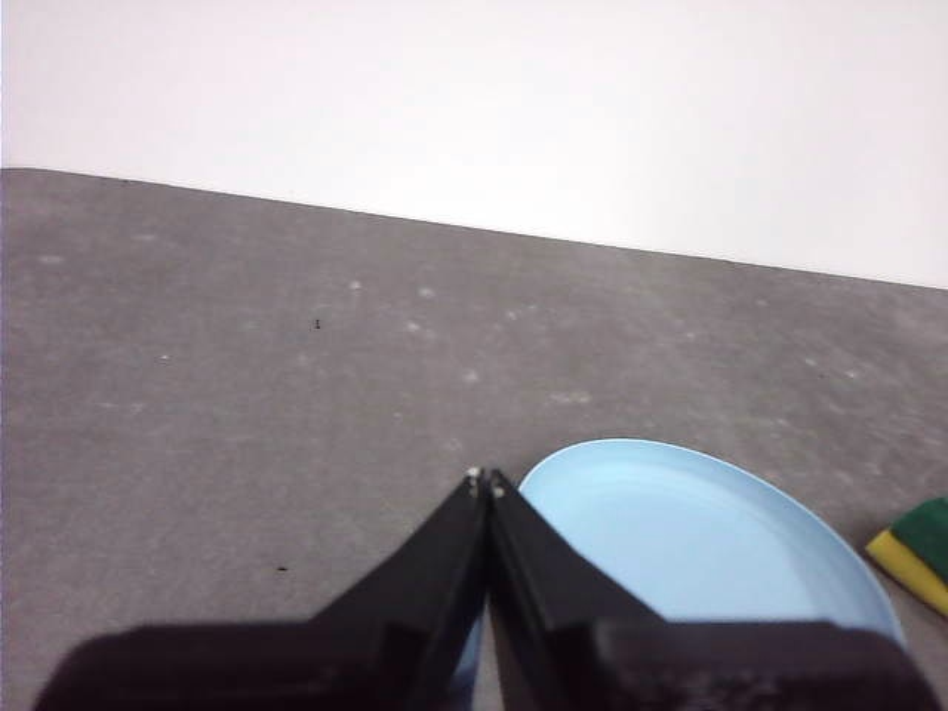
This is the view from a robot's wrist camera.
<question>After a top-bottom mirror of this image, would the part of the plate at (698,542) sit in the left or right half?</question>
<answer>Right.</answer>
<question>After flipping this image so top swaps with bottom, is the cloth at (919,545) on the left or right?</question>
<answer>Right.</answer>
